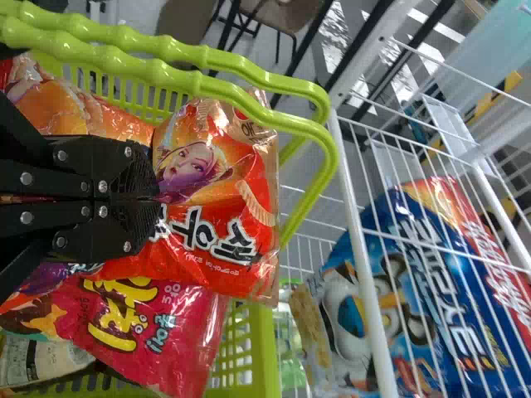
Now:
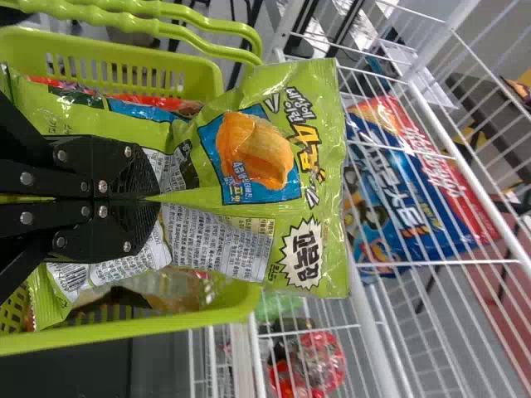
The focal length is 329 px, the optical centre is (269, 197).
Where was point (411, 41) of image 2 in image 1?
[454, 98]
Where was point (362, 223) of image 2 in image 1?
[403, 332]
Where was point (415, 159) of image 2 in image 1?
[479, 265]
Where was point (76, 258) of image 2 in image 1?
on the gripper
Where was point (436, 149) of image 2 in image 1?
[505, 255]
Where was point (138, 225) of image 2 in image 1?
on the gripper
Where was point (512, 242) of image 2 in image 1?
out of view
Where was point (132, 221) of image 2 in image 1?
on the gripper
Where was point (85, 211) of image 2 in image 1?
on the gripper
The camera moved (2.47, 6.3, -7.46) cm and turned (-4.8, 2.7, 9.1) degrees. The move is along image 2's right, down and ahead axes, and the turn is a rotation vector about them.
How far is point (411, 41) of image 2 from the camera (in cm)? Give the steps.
In image 1: (454, 98)
Lens distortion: small
Without the rotation = (454, 98) rotated by (4.8, -2.7, -9.1) degrees = (420, 43)
Parallax in x = 420 - 411 = 9 px, too small to triangulate
Depth ≈ 215.9 cm
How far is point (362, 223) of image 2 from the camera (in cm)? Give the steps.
In image 1: (403, 332)
Lens distortion: small
Without the rotation = (403, 332) rotated by (4.8, -2.7, -9.1) degrees = (398, 278)
Parallax in y = 278 - 223 = 55 px
Pixels from centre = 278 - 197 = 81 px
Depth = (focal length · move down - pixels from centre · move ahead) / parallax = (329 · 6.3 - 81 · (-7.46)) / 55 = (2072.7 - (-604.26)) / 55 = 2676.96 / 55 = 48.7 cm
